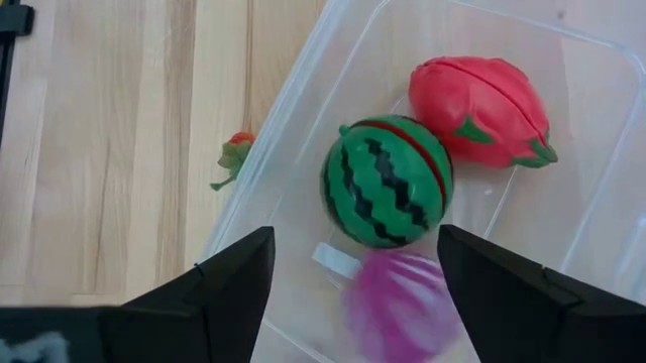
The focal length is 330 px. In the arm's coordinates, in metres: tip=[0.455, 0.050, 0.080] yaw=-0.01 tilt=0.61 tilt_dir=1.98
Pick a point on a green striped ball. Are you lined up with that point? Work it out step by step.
Green striped ball: at (387, 182)
Going straight down, the gripper lands at: (369, 240)
Offset right in the image ≈ 0.009 m
Offset up in the image ≈ 0.023 m
Image right, in the arm's axes = (cos(yaw), sin(yaw)) = (cos(-0.01), sin(-0.01)) = (1.000, -0.010)
Image up, in the arm's axes = (-sin(yaw), cos(yaw)) = (0.010, 1.000)
Move = offset right × image right + offset up × image up = 0.009 × (1.000, -0.010) + 0.023 × (0.010, 1.000) = (0.009, 0.023) m
New position = tip + move = (0.455, 0.050) + (0.009, 0.023) = (0.464, 0.073) m
Distance to move = √(0.009² + 0.023²) = 0.025 m
Lined up (within 0.02 m)? 0.025 ≥ 0.02, so no
